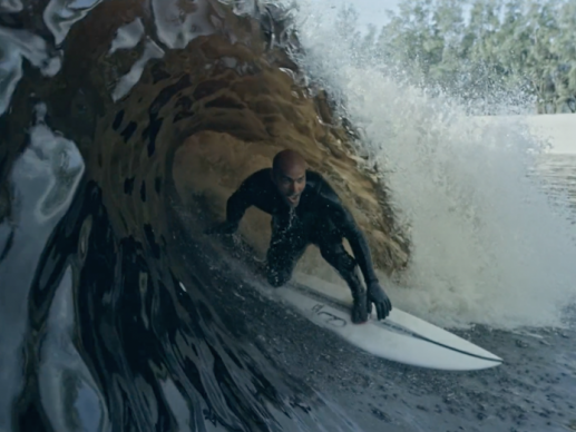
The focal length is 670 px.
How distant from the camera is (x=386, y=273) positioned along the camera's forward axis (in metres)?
4.98

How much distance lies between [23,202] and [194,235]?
2562 millimetres

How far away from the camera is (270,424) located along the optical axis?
8.74ft

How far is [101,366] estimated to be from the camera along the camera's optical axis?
6.99 ft

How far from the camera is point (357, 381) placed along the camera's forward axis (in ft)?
11.0

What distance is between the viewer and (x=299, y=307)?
4.23 metres

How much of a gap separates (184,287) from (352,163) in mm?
1585

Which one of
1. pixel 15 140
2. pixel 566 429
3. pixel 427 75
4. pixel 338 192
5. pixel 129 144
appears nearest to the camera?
pixel 15 140

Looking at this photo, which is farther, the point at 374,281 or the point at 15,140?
the point at 374,281

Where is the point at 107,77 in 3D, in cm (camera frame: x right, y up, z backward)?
(-75, 58, -280)

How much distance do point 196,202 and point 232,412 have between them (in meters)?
2.67

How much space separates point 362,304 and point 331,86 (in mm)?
1353

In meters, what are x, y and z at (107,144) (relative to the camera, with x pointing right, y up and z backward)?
(-0.77, 0.31, -2.89)

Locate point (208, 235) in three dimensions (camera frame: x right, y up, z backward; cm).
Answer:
(-56, -14, -473)

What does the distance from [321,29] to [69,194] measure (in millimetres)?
2248

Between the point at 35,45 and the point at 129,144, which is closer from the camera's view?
the point at 35,45

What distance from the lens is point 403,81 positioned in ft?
16.1

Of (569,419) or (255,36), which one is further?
(255,36)

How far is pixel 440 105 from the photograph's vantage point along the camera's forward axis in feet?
16.3

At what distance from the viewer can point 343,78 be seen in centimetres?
424

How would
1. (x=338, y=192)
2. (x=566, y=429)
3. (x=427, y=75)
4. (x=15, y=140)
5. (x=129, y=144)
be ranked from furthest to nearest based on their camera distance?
1. (x=427, y=75)
2. (x=338, y=192)
3. (x=129, y=144)
4. (x=566, y=429)
5. (x=15, y=140)

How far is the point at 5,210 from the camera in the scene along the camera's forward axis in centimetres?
205

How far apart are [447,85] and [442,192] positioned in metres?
2.79
